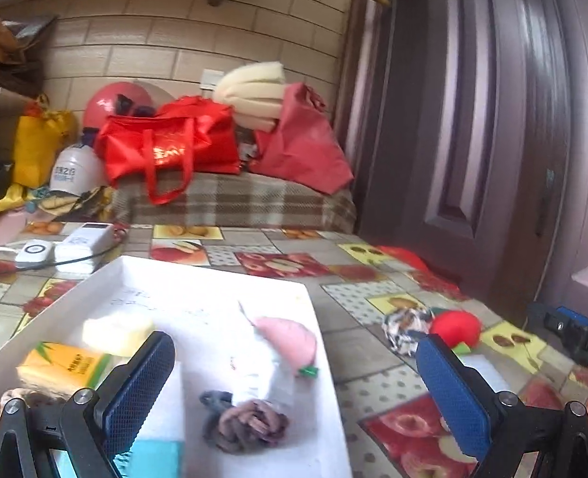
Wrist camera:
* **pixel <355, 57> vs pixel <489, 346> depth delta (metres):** 0.640
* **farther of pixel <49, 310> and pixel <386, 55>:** pixel <386, 55>
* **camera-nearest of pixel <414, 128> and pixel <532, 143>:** pixel <532, 143>
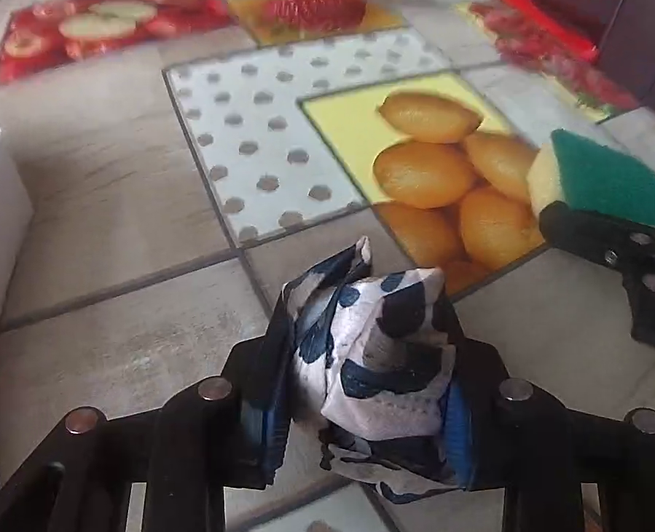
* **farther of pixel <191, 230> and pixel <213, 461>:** pixel <191, 230>
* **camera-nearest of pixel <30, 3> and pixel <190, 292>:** pixel <190, 292>
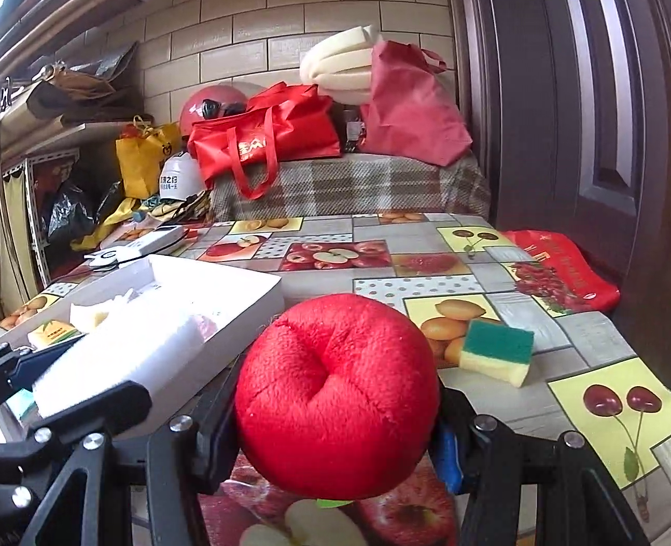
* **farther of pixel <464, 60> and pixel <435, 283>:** pixel <464, 60>
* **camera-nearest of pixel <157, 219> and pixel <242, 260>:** pixel <242, 260>
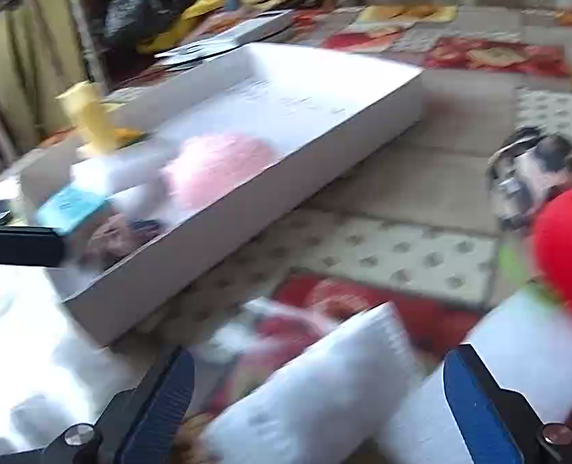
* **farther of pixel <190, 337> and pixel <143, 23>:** pixel <143, 23>
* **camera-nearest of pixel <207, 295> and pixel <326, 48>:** pixel <207, 295>
